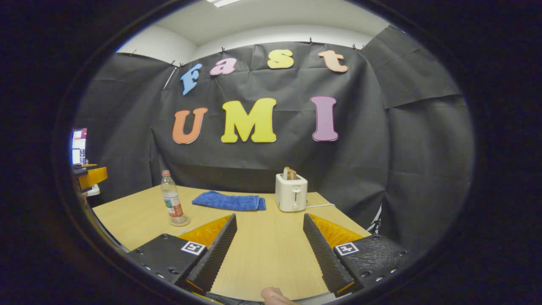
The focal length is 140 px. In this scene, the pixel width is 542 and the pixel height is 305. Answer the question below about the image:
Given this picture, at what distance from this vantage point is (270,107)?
2.604 feet

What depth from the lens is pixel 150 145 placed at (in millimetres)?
847

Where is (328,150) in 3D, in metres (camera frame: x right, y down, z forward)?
(0.349, -0.103, 0.762)

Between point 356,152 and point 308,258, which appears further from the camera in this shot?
point 356,152

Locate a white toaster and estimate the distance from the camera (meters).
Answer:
[291, 191], 0.585 meters

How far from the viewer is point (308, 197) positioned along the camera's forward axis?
2.637 feet

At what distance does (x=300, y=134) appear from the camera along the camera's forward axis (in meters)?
0.77

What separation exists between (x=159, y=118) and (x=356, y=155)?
60.34 inches

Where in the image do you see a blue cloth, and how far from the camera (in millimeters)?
(229, 201), 695 millimeters

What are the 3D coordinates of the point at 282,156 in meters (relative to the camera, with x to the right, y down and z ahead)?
(0.079, -0.058, 0.812)

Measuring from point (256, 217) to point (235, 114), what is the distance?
71.5cm

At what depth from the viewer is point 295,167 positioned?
817 mm

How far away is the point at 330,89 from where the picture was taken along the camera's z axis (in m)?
0.68

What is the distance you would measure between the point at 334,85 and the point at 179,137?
46.43 inches

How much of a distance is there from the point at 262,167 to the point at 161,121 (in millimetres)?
986

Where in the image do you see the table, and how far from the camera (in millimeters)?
(271, 254), 315 millimeters

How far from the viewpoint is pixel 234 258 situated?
0.944 feet

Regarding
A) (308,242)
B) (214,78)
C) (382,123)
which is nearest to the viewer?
(308,242)

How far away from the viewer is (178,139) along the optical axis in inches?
35.83

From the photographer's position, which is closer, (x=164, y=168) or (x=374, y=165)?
(x=374, y=165)
